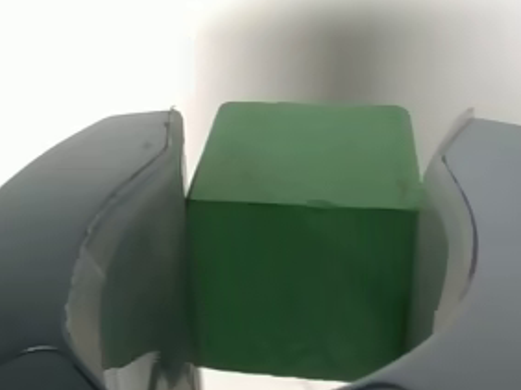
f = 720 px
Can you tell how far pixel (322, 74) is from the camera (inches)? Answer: 11.7 inches
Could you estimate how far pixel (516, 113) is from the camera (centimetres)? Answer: 30.7 centimetres
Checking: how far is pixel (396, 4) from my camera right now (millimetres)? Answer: 285 millimetres
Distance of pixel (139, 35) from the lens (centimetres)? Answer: 28.9 centimetres
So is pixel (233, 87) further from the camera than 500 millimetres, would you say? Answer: no
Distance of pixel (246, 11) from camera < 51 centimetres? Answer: yes
